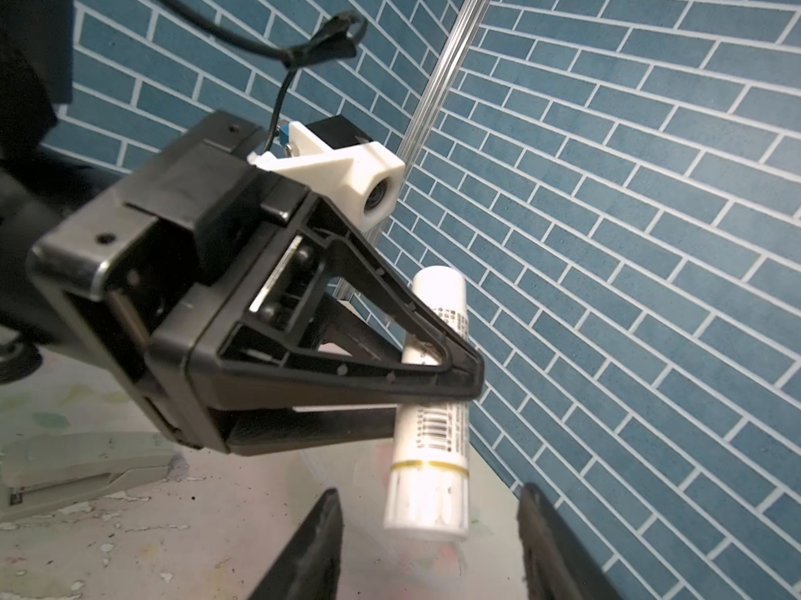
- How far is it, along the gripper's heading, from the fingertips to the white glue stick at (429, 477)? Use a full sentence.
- To be level with the white glue stick at (429, 477), the gripper must still advance 0.7 centimetres.
